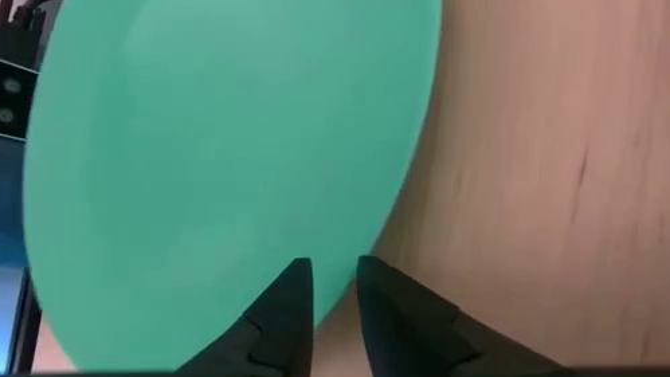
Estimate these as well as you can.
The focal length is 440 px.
### How far away does the spot at pixel (249,164) sit from the point where this was shot?
1. 15.1 centimeters 2. 7.7 centimeters 3. 3.9 centimeters 4. 29.7 centimeters
1

### How far away does the spot at pixel (514,65) sit from the point where this was shot?
1. 6.5 centimeters 2. 20.0 centimeters 3. 11.4 centimeters 4. 3.7 centimeters
3

### What's the distance to the spot at pixel (65,94) from the camera position?
1. 10.2 centimeters 2. 21.7 centimeters
2

### Find the distance between the spot at pixel (651,136) and the camera.
1. 19.3 centimeters 2. 4.8 centimeters 3. 9.6 centimeters 4. 38.6 centimeters
3

### Has the spot at pixel (451,191) got more than 20 centimeters of space between it and the camera?
1. Yes 2. No
2

### How far is it from the spot at pixel (138,207) over to the spot at pixel (669,18)?
1. 9.9 centimeters 2. 18.2 centimeters
2

### How far does the spot at pixel (138,207) lie from the point of view of this shot?
1. 7.0 centimeters 2. 29.6 centimeters 3. 11.3 centimeters 4. 18.3 centimeters
4

